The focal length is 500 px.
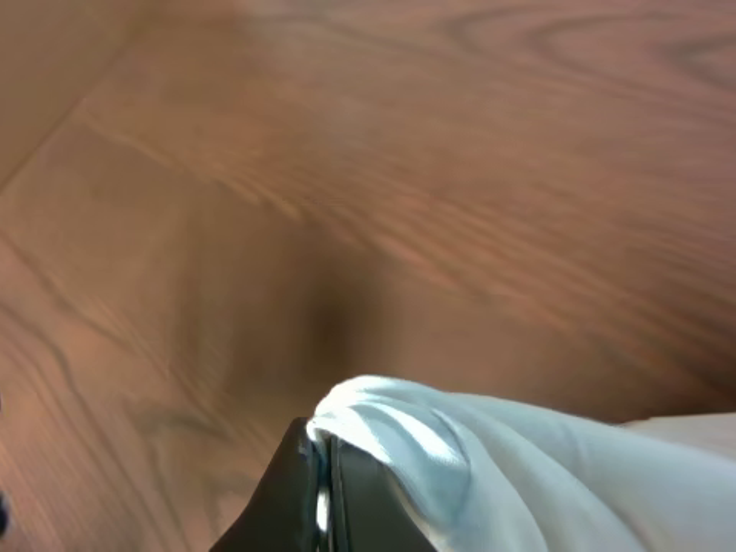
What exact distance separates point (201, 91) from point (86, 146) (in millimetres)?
189

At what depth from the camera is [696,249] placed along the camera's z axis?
324 mm

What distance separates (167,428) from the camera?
0.396 m

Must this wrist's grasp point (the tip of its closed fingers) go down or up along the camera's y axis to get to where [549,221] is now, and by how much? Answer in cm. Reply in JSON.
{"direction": "up", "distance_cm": 7.3}

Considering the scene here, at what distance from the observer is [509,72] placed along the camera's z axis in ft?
1.452

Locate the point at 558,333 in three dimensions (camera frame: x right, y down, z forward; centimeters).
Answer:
(12.1, 3.7, 33.0)

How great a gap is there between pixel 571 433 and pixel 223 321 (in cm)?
28.5

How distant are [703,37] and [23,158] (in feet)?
2.730

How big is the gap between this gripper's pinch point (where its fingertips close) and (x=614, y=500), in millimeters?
226

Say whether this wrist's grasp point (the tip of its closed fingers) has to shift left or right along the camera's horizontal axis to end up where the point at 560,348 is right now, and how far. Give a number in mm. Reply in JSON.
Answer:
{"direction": "right", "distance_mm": 129}

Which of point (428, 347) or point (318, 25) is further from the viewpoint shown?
point (318, 25)

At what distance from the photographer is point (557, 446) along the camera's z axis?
0.883 feet

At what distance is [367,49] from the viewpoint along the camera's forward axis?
527 mm

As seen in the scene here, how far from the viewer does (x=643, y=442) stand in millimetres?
271

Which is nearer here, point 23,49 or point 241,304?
point 241,304

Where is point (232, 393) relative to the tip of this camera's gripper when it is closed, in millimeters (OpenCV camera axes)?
(-101, 60, 297)

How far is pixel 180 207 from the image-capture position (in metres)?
0.519

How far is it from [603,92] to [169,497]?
458 mm

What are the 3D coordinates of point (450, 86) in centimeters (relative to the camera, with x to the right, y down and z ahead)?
(7.4, -17.3, 46.0)

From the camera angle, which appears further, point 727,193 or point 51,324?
point 51,324

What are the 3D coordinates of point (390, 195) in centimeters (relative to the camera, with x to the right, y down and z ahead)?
(1.8, -6.9, 42.7)

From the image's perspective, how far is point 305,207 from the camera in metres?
0.454

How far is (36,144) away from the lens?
710 mm

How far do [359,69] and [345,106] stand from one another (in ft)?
0.161

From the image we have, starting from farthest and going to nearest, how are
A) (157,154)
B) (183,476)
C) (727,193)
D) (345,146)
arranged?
(157,154) → (345,146) → (183,476) → (727,193)

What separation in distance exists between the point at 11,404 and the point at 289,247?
1.091ft

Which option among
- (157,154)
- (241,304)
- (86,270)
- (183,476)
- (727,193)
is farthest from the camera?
(157,154)
